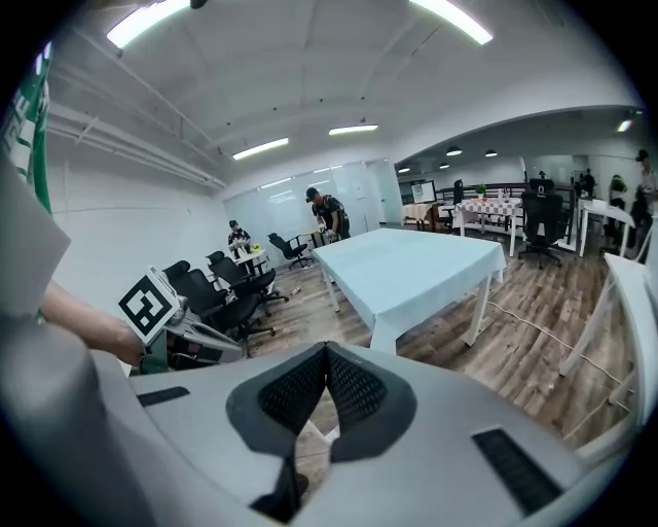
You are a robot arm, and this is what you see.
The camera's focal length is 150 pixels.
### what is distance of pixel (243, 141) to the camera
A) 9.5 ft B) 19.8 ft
A) 9.5 ft

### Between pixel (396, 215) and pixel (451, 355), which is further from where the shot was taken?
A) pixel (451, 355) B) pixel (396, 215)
B) pixel (396, 215)

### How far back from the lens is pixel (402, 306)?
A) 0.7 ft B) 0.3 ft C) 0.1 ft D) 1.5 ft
D) 1.5 ft

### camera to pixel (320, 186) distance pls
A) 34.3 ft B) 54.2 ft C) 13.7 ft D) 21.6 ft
C) 13.7 ft

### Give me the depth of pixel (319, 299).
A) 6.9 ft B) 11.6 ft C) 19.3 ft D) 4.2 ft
A) 6.9 ft

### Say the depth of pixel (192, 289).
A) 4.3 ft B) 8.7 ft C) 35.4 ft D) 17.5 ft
A) 4.3 ft

